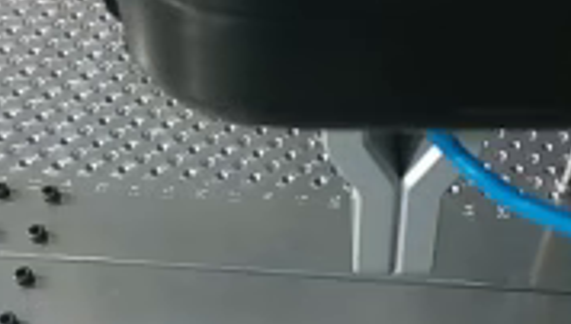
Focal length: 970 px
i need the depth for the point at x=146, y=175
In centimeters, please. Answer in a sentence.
The estimated depth of the point at x=146, y=175 from the camera is 59.1 cm.
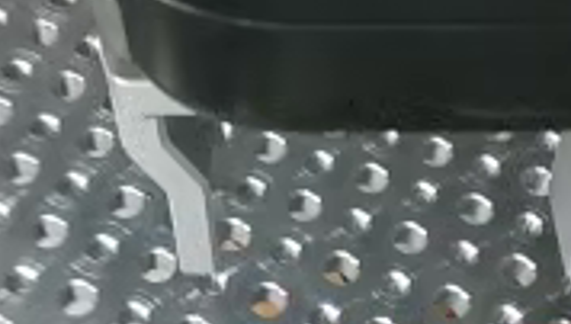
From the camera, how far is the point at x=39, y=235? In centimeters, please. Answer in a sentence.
Measured from the camera, the point at x=39, y=235 is 24.0 cm away.
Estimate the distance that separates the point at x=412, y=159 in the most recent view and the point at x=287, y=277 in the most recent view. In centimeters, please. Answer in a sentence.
Between the point at x=412, y=159 in the most recent view and the point at x=287, y=277 in the most recent view, the distance is 4.9 cm.
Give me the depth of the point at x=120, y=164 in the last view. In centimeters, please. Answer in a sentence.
The estimated depth of the point at x=120, y=164 in the last view from the camera is 25.0 cm.
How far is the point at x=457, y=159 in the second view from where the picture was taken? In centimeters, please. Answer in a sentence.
The depth of the point at x=457, y=159 in the second view is 25.8 cm.
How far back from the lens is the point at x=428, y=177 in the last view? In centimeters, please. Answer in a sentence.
The point at x=428, y=177 in the last view lies at roughly 25.4 cm from the camera.
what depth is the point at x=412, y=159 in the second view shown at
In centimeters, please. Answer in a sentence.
The point at x=412, y=159 in the second view shown sits 25.7 cm from the camera.
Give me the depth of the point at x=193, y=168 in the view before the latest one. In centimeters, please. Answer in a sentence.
Relative to the camera, the point at x=193, y=168 in the view before the latest one sits at a depth of 59.5 cm.
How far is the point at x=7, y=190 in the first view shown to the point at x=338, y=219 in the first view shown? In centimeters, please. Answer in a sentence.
A straight line from the point at x=7, y=190 in the first view shown to the point at x=338, y=219 in the first view shown would be 19.6 cm long.
